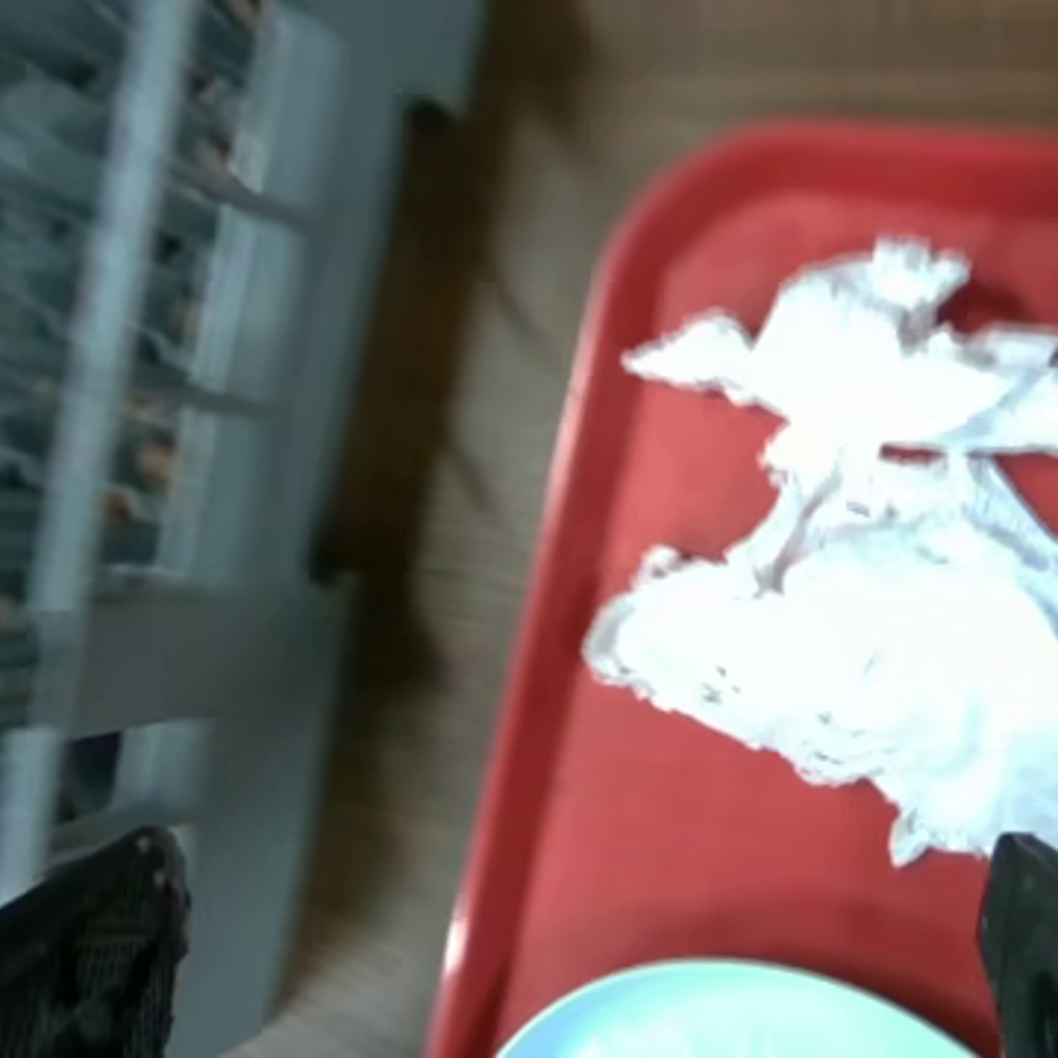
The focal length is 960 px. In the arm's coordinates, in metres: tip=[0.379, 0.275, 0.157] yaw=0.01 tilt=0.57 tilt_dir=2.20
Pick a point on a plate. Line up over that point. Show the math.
Plate: pixel (692, 1009)
Spot straight below the gripper: (797, 685)
Gap right in the image ≈ -0.030 m
Gap up in the image ≈ -0.090 m
Image right, in the arm's axes = (cos(yaw), sin(yaw)) = (cos(0.01), sin(0.01)) = (1.000, 0.010)
Image up, in the arm's axes = (-sin(yaw), cos(yaw)) = (-0.010, 1.000)
Move = gap right × image right + gap up × image up = -0.030 × (1.000, 0.010) + (-0.090) × (-0.010, 1.000) = (-0.029, -0.090) m
Goal = tip + move = (0.379, 0.275) + (-0.029, -0.090) = (0.350, 0.185) m
Length of the move = √((-0.029)² + (-0.090)²) = 0.095 m
Already lined up (within 0.02 m)? 0.095 ≥ 0.02, so no
